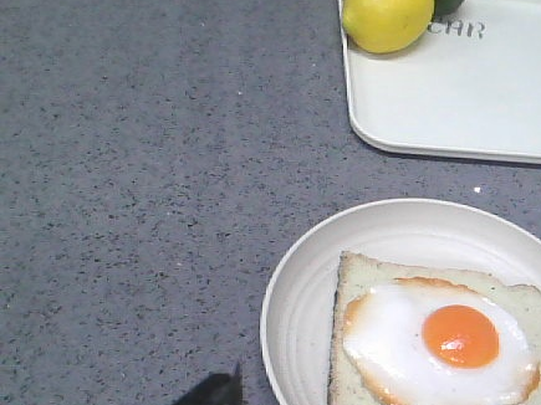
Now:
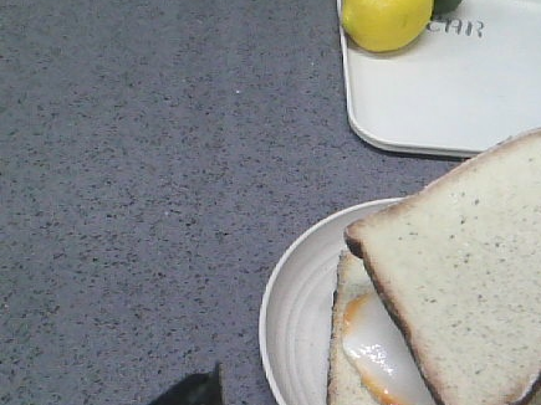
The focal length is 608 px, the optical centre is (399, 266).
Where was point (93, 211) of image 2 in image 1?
[96, 212]
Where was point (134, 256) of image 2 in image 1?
[136, 257]
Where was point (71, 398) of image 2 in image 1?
[73, 397]
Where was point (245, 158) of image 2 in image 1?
[247, 159]
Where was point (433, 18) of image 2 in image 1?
[434, 19]
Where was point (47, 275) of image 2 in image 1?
[50, 275]
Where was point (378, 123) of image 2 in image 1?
[379, 125]
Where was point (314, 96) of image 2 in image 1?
[315, 97]
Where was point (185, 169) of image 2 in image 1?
[187, 170]
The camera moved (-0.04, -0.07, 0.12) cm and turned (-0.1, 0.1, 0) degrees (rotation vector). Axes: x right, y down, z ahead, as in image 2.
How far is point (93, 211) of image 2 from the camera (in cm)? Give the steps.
In image 1: (96, 212)
Lens distortion: small
Without the rotation = (96, 212) rotated by (0.1, -0.1, 0) degrees = (95, 211)
Parallax in x = 95 - 93 = 2 px, too small to triangulate
Depth ≈ 35.9 cm
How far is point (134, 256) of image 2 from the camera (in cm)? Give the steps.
In image 1: (136, 257)
Lens distortion: small
Without the rotation = (136, 257) rotated by (0.1, -0.1, 0) degrees = (135, 256)
Parallax in x = 135 - 134 = 1 px, too small to triangulate
Depth ≈ 34.5 cm
